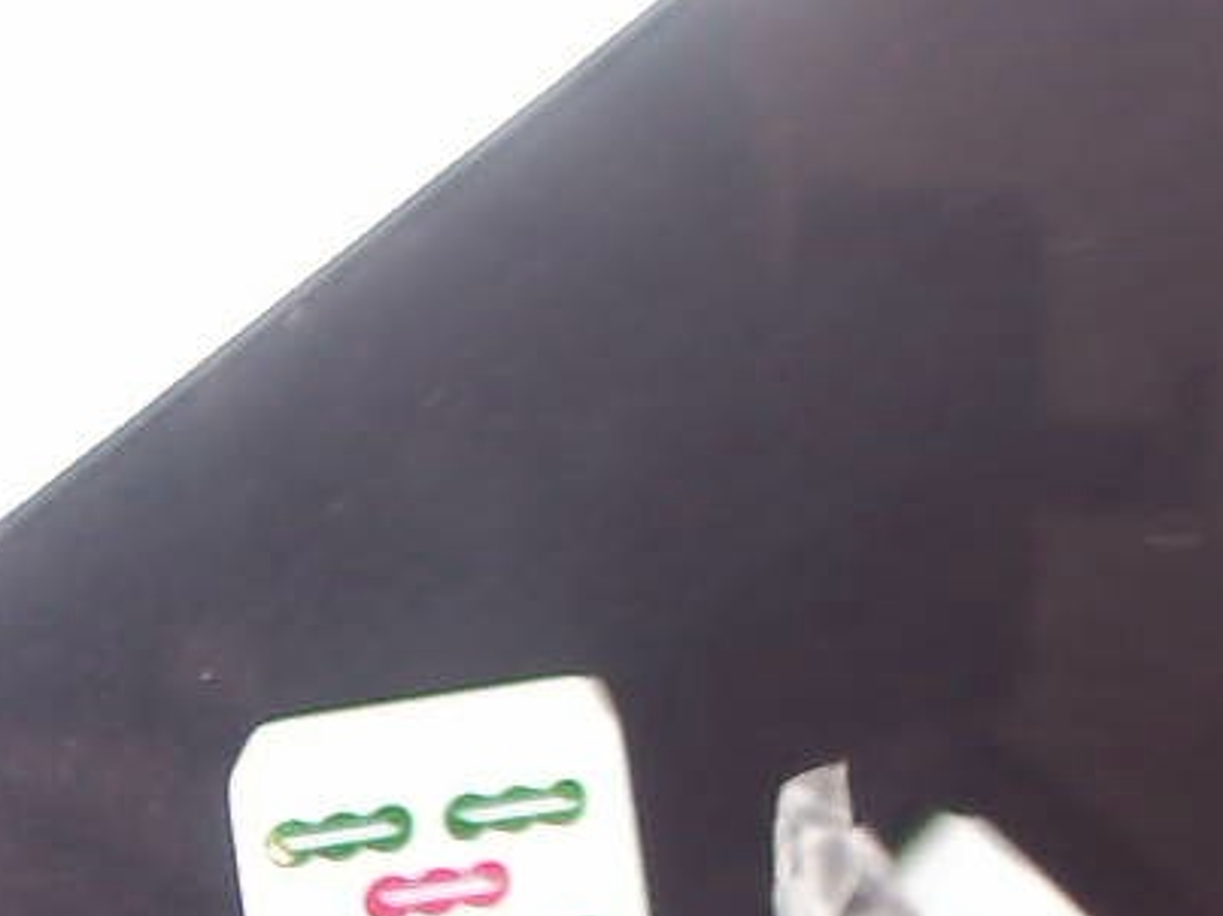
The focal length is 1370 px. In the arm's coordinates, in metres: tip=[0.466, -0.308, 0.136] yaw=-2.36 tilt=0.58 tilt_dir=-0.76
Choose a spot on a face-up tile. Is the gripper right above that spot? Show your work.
Face-up tile: at (444, 896)
Going straight down, the gripper lands at: (426, 648)
Error right in the picture ≈ 0.004 m
Error up in the picture ≈ -0.024 m
Picture right, in the arm's axes = (cos(yaw), sin(yaw)) = (cos(-2.36), sin(-2.36)) = (-0.710, -0.704)
Picture up, in the arm's axes = (-sin(yaw), cos(yaw)) = (0.704, -0.710)
Move = error right · picture right + error up · picture up = 0.004 · (-0.710, -0.704) + (-0.024) · (0.704, -0.710) = (-0.020, 0.014) m
Target = tip + move = (0.466, -0.308) + (-0.020, 0.014) = (0.446, -0.294) m
Distance to move = √((-0.020)² + 0.014²) = 0.024 m
Lined up (within 0.02 m)? 0.024 ≥ 0.02, so no
